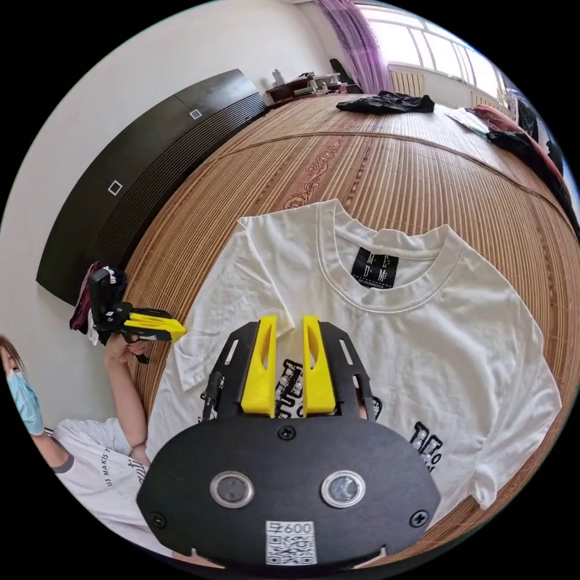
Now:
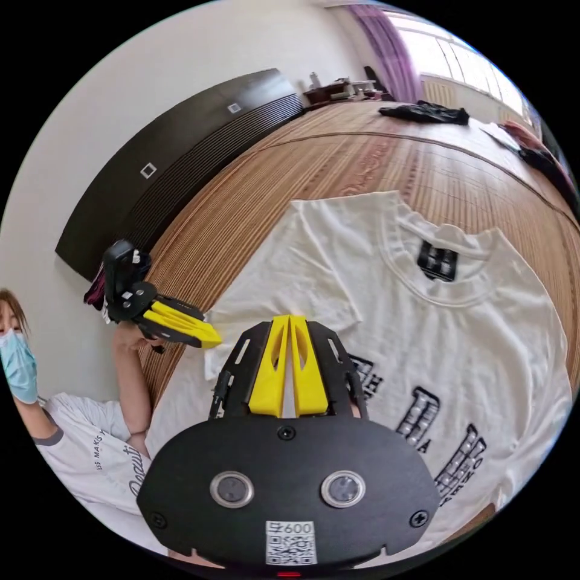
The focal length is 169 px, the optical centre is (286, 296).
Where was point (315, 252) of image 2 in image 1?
[258, 267]
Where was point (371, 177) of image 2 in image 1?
[317, 184]
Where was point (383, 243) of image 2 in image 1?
[321, 255]
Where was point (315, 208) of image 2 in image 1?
[261, 223]
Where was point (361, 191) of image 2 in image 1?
[306, 200]
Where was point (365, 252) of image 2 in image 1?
[305, 265]
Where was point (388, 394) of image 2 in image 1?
hidden
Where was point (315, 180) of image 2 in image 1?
[266, 191]
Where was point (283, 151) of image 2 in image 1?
[241, 158]
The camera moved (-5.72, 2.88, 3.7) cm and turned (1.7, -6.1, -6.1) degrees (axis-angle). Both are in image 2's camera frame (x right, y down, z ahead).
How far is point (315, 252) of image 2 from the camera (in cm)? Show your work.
In image 1: (258, 267)
Lens distortion: small
Corrected for the turn = (258, 267) rotated by (-1.7, 6.1, 6.1) degrees = (279, 271)
Disparity in x = 279 - 315 = -36 px
Pixels from centre = 279 - 286 = -7 px
Depth = (focal length * move right - pixels from centre * move ahead) / disparity = (169 * (-5.72) - (-7) * 3.7) / (-36) = (-966.68 - (-25.9)) / (-36) = -940.78 / (-36) = 26.1 cm
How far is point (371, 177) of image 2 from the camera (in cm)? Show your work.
In image 1: (317, 184)
Lens distortion: too large to triangulate
Depth by eye ≈ 29.9 cm
